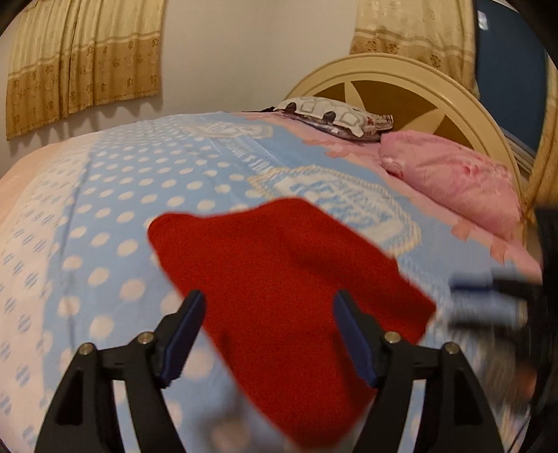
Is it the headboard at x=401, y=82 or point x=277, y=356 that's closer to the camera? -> Point x=277, y=356 is nearer the lens.
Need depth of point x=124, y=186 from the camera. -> 36.8 cm.
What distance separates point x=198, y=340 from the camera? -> Roughly 17.4 cm.
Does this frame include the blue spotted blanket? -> yes
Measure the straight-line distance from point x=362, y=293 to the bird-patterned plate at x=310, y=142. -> This image doesn't seem to have a bird-patterned plate in it.
